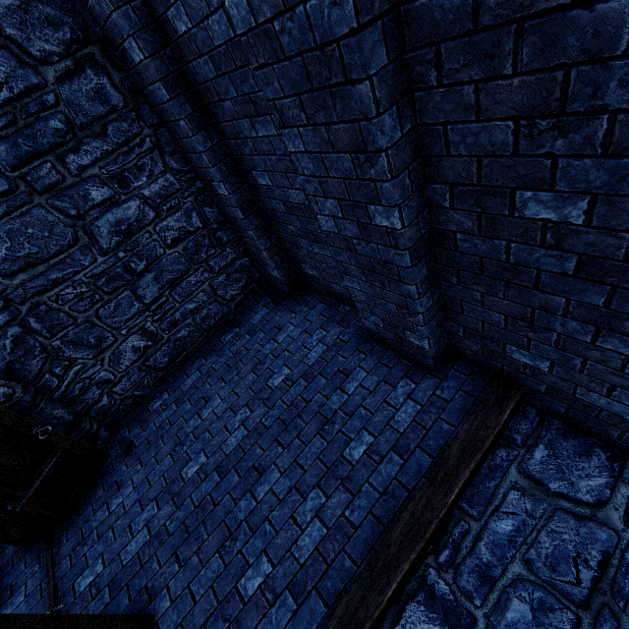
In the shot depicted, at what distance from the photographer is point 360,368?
3.94 meters

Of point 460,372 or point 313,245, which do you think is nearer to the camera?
point 460,372

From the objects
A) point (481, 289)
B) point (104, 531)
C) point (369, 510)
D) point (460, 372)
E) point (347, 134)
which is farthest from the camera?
point (104, 531)

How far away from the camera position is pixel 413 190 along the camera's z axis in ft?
6.99

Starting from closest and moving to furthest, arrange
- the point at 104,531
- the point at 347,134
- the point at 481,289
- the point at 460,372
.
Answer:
the point at 347,134 → the point at 481,289 → the point at 460,372 → the point at 104,531

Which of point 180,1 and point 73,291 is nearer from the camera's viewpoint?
point 180,1

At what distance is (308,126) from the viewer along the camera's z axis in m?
2.14

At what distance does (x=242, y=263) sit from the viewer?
5.35m

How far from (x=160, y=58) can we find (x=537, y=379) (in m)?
4.78

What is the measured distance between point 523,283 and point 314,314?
10.1 feet

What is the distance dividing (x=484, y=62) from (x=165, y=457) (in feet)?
16.2

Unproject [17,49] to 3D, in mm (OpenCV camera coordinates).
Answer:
(-2840, -2530, 3004)

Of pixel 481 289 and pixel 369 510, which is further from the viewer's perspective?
pixel 369 510

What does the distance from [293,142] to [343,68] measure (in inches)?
31.1

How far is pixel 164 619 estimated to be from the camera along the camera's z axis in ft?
9.67

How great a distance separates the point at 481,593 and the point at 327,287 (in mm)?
3645

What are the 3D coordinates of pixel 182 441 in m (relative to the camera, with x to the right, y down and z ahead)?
(-1.78, 1.72, 4.25)

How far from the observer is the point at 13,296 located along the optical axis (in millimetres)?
3613

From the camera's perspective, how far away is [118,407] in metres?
4.85

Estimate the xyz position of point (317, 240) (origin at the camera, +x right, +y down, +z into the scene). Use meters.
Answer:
(0.04, -0.92, 3.90)

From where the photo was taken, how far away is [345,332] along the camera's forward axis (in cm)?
441

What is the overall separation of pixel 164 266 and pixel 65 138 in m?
1.76

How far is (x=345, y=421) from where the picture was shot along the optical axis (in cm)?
355
